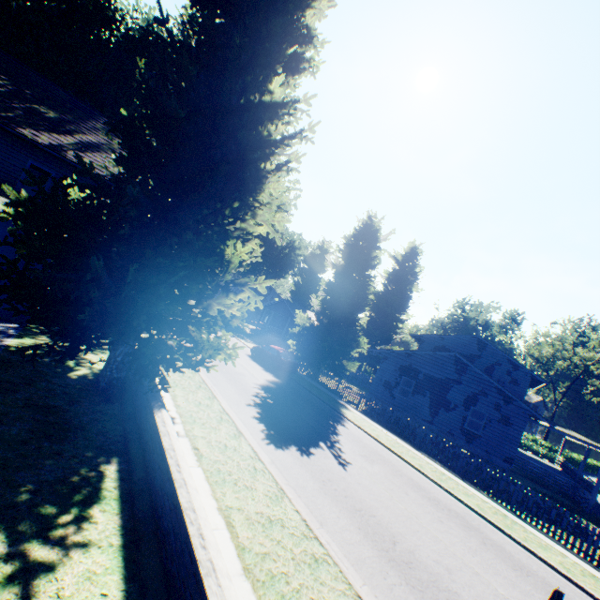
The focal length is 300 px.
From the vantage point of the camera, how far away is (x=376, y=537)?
7.13m

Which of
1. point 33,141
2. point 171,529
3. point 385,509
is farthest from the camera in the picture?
point 33,141

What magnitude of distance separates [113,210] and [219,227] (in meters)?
2.87

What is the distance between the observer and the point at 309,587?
190 inches

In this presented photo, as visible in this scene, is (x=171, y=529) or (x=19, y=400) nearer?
(x=171, y=529)

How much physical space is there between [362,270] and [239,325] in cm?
2945

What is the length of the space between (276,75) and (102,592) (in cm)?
1262

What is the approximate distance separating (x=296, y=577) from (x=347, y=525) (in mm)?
2644

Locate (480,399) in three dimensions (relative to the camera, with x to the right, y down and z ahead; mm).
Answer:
(12614, 6979, 20969)

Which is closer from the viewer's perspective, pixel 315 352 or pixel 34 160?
pixel 34 160

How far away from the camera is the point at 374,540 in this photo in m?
7.00

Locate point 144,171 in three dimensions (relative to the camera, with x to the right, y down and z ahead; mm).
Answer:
(-4174, -3468, 8070)

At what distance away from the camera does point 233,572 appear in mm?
4523

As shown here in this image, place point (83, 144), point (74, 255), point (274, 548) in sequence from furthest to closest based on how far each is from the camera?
point (83, 144), point (74, 255), point (274, 548)

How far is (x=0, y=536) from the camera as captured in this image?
3762 mm

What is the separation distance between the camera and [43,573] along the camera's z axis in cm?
357

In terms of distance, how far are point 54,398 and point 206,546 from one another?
228 inches

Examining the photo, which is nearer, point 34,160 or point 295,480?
point 295,480

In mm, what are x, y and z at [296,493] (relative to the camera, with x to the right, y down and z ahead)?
(-83, 4890, 7578)

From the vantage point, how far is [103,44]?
2594 cm

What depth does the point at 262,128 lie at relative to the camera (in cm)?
780

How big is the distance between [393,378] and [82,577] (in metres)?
23.3

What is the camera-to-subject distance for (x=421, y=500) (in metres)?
10.4
